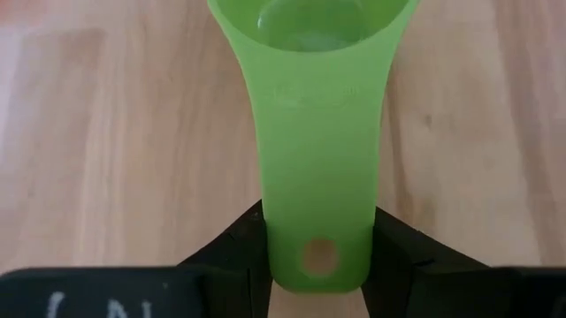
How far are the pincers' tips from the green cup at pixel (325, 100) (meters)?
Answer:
About 0.050 m
